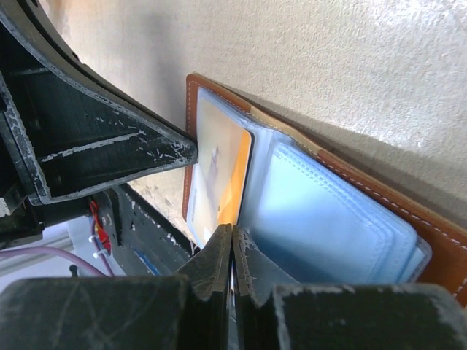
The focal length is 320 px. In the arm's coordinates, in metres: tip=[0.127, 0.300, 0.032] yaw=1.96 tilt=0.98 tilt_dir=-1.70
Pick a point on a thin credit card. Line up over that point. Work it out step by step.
Thin credit card: at (225, 140)
Going straight down, the gripper lands at: (268, 220)
Error right in the image: about -0.021 m
Error up in the image: about 0.039 m
Image right, in the arm's axes = (cos(yaw), sin(yaw)) = (cos(1.96), sin(1.96)) = (-0.379, 0.925)
Image up, in the arm's axes = (-sin(yaw), cos(yaw)) = (-0.925, -0.379)
Move = error right * image right + error up * image up = -0.021 * (-0.379, 0.925) + 0.039 * (-0.925, -0.379) = (-0.028, -0.034) m
Target = tip + move = (0.127, 0.300) + (-0.028, -0.034) = (0.099, 0.266) m
Distance to move = sqrt((-0.028)^2 + (-0.034)^2) = 0.044 m
Lined up to begin with (within 0.02 m)? 0.044 >= 0.02, so no
